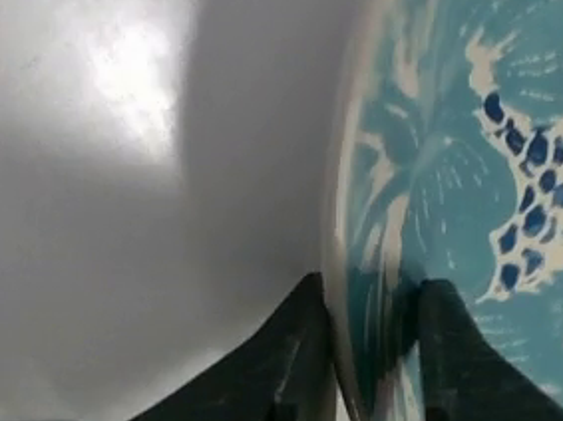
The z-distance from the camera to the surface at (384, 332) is 14 centimeters.
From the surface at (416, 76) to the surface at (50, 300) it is 7 centimeters.
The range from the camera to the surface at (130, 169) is 12 centimeters.
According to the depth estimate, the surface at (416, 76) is 13 centimeters from the camera.
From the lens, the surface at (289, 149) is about 14 centimeters away.
